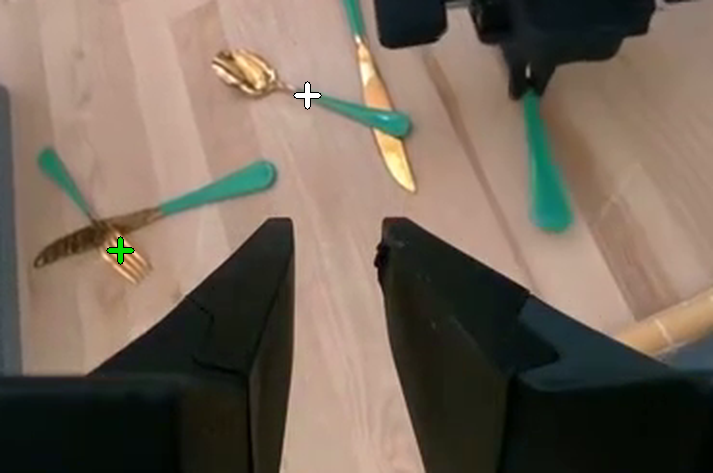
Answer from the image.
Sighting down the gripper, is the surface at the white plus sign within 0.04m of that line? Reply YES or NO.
NO
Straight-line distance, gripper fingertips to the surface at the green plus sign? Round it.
The surface at the green plus sign sits 0.42m from the gripper's fingertips.
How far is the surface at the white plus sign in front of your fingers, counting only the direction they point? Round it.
The along-axis distance from the fingertips to the surface at the white plus sign works out to 0.37m.
